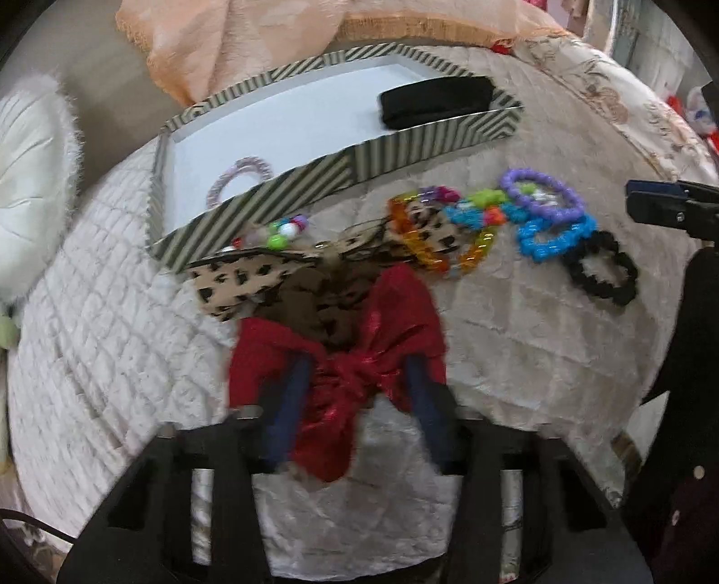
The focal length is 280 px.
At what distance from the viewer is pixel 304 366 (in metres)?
0.10

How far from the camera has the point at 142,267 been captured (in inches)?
7.30

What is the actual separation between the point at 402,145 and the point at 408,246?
0.09 meters

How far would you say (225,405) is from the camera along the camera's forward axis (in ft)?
0.42

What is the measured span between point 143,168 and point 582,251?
473mm

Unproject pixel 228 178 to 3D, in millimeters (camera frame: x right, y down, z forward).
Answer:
(-111, -97, 205)

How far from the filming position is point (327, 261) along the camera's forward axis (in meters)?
0.13

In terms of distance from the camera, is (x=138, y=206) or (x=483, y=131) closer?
(x=483, y=131)

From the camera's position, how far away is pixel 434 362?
0.345 feet

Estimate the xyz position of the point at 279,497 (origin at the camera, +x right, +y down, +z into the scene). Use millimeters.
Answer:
(-40, 105, 110)

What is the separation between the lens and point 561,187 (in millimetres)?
167

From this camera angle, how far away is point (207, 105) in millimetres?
246

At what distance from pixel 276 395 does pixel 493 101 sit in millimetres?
305

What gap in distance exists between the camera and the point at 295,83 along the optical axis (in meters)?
0.28

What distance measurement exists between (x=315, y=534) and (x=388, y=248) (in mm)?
158

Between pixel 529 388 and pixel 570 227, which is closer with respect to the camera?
pixel 529 388

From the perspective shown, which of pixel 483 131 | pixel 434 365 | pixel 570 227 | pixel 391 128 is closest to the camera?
pixel 434 365
